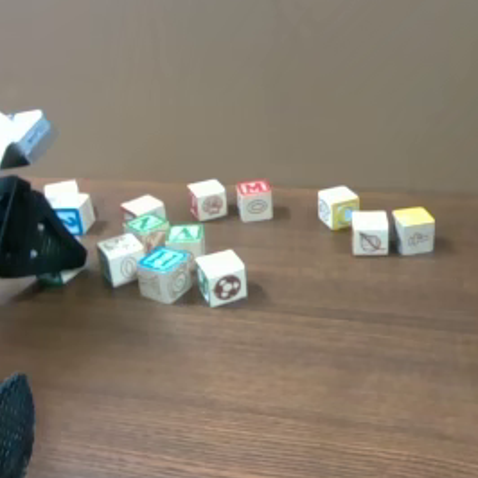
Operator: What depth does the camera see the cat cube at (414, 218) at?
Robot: 50.8 centimetres
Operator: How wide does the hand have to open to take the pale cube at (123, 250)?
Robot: 3.7 centimetres
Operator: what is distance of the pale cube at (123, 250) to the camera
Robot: 46.8 centimetres
